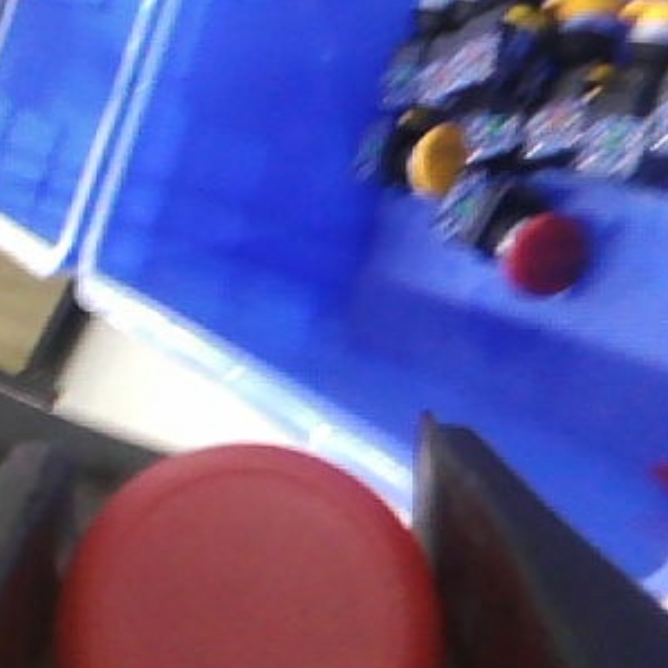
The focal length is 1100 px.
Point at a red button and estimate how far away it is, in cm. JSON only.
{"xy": [247, 622], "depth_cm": 9.9}
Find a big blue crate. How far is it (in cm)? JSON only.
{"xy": [84, 1], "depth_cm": 103.9}
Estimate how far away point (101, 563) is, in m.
0.100
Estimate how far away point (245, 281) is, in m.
0.616
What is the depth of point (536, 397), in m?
0.491
